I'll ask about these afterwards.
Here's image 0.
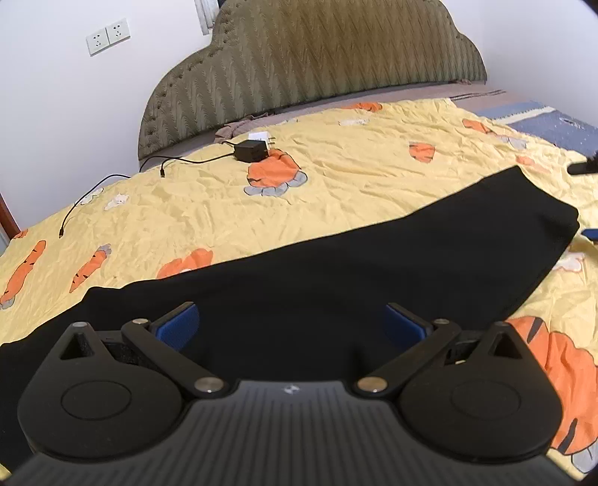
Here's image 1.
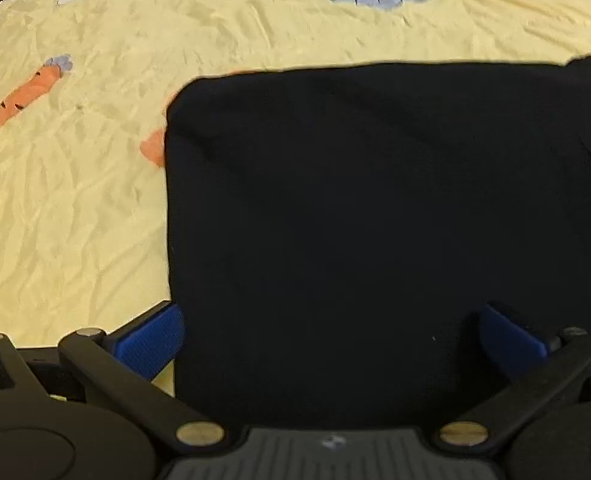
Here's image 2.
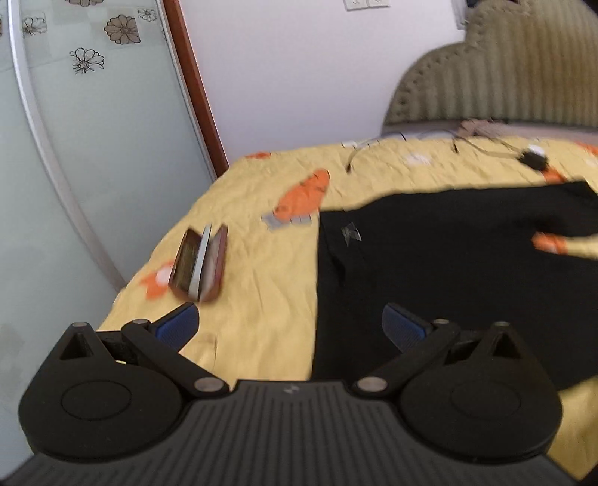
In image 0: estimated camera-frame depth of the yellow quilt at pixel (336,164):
45 cm.
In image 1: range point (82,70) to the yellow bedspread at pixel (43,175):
13 cm.
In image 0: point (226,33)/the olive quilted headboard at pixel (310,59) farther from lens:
The olive quilted headboard at pixel (310,59).
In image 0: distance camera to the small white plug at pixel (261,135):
58 cm.
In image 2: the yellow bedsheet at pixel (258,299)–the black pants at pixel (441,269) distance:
23 cm.
